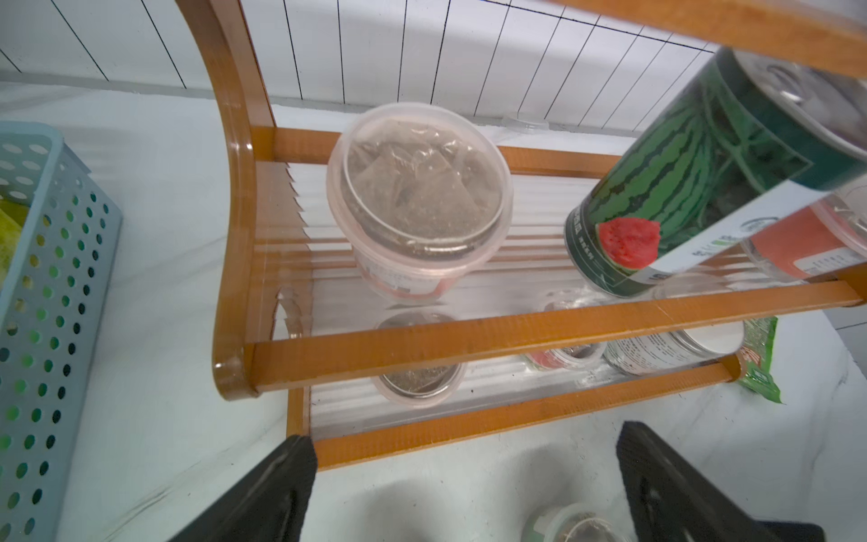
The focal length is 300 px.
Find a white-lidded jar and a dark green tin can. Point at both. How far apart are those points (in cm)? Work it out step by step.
White-lidded jar: at (420, 177), depth ≈ 12.5 cm
Dark green tin can: at (757, 142), depth ≈ 11.6 cm
Difference in the image plane ≈ 13.0 cm
Depth difference = 12.5 - 11.6 = 0.9 cm
Total distance = sqrt(difference in the image plane^2 + depth difference^2) = sqrt(13.0^2 + 0.9^2) = 13.0 cm
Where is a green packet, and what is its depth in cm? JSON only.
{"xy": [757, 351], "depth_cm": 41.8}
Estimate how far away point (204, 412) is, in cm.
24.7
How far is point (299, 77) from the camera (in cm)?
37.6
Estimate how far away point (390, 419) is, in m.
0.278
